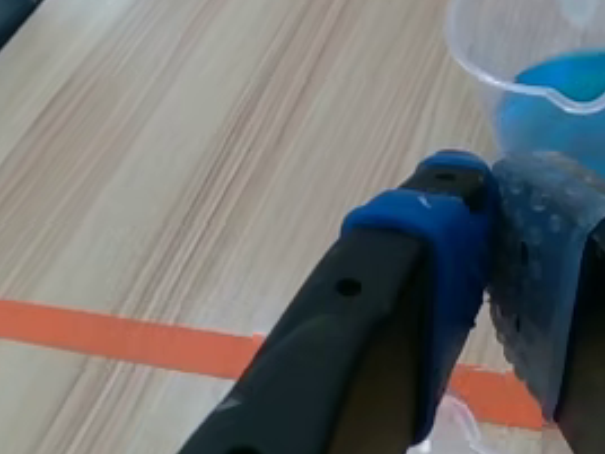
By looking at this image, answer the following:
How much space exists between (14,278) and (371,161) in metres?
0.177

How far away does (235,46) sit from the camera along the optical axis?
1.663ft

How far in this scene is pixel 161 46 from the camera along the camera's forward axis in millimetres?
532

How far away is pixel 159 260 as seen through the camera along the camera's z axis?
0.411 m

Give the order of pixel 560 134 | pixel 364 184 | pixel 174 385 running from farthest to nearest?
pixel 364 184 → pixel 174 385 → pixel 560 134

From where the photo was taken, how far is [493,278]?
4.25 inches

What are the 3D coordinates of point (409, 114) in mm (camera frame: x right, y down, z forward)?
(51, -54, 420)

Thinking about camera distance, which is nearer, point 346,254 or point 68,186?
point 346,254

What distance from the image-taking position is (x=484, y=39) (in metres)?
0.336

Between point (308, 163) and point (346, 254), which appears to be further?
point (308, 163)

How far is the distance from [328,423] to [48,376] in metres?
0.344

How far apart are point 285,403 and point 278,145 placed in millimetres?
374

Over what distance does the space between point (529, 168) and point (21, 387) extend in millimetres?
327

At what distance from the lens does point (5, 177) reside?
0.493 m

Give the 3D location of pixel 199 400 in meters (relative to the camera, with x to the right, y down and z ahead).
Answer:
(-0.038, 0.066, 0.349)

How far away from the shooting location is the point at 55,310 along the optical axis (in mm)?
411

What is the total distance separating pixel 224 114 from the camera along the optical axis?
1.533 ft
